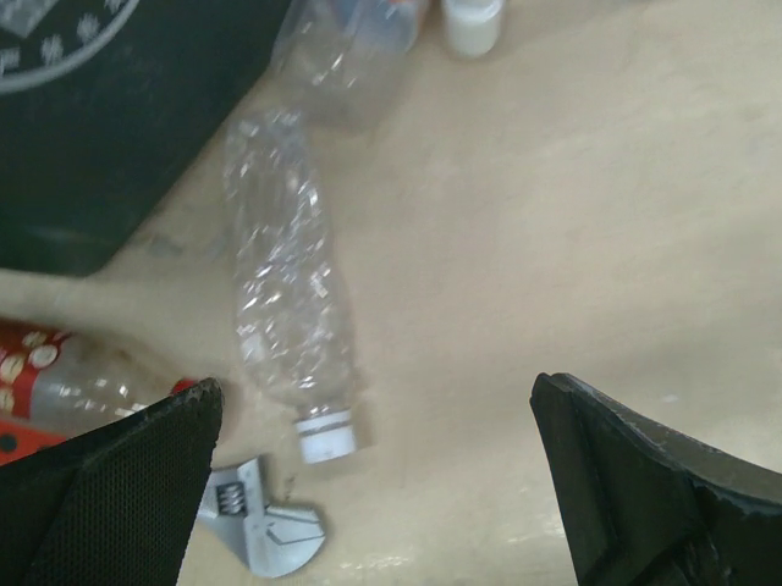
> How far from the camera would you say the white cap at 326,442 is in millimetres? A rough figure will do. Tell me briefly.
Roughly 281 millimeters.
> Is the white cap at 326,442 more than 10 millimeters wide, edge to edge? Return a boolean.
True
